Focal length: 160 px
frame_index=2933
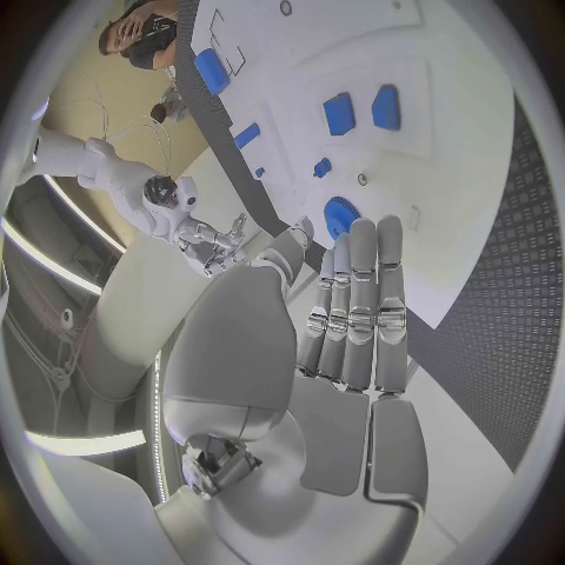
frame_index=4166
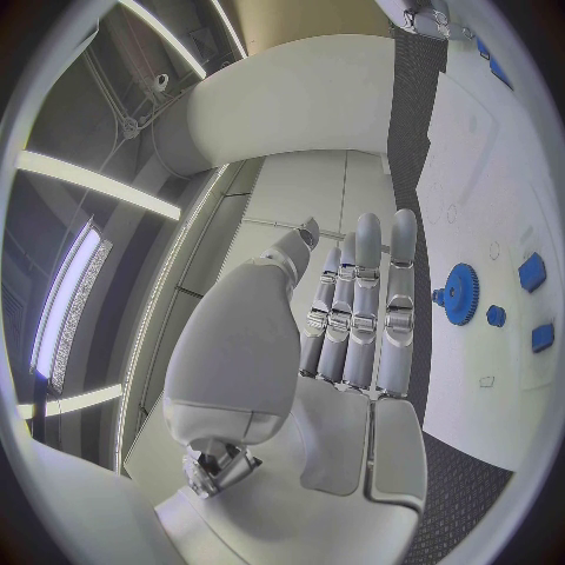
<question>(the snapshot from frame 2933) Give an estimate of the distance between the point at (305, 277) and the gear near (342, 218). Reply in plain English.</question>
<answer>A string stretched from the point at (305, 277) to the gear near (342, 218) would measure 1076 millimetres.</answer>
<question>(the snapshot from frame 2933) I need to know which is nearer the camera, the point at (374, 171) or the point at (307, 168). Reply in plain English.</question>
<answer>Looking at the point at (374, 171) and the point at (307, 168), what sits nearer the lens is the point at (374, 171).</answer>
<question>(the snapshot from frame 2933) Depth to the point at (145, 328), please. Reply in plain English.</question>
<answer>The z-distance from the camera to the point at (145, 328) is 987 millimetres.</answer>
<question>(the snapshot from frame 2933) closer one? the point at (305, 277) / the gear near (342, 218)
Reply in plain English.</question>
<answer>Between the point at (305, 277) and the gear near (342, 218), the lens is nearest to the gear near (342, 218).</answer>
